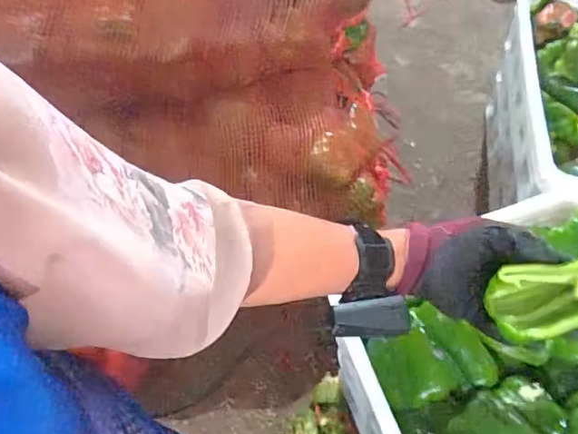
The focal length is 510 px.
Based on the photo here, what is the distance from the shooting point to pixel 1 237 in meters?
0.150

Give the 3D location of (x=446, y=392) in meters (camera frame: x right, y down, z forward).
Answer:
(0.153, 0.170, 0.485)

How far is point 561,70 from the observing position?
2.414 ft

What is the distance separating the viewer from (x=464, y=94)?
106.3cm

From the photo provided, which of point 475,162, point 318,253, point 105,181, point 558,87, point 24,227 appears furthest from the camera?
point 475,162

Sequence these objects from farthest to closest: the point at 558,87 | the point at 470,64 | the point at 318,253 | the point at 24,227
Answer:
the point at 470,64 → the point at 558,87 → the point at 318,253 → the point at 24,227

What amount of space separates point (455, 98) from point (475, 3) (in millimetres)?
347

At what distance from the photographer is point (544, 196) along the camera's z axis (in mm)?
608

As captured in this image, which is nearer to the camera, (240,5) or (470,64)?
(240,5)

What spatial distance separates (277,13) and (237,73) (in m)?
0.093

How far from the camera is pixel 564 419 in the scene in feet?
1.528

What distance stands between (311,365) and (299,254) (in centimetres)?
41.2

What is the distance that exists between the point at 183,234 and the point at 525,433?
36.2 centimetres

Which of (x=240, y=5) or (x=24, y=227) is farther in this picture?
(x=240, y=5)

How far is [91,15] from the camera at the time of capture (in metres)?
0.631

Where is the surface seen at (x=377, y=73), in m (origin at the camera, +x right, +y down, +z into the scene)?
(0.176, -0.283, 1.002)

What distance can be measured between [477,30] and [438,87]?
223mm

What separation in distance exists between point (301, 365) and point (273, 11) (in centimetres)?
50.2

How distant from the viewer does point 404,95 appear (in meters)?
1.064

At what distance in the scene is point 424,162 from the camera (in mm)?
1002

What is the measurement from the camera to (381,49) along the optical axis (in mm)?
1176

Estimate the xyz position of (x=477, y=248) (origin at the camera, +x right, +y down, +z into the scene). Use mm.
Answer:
(166, 28, 441)
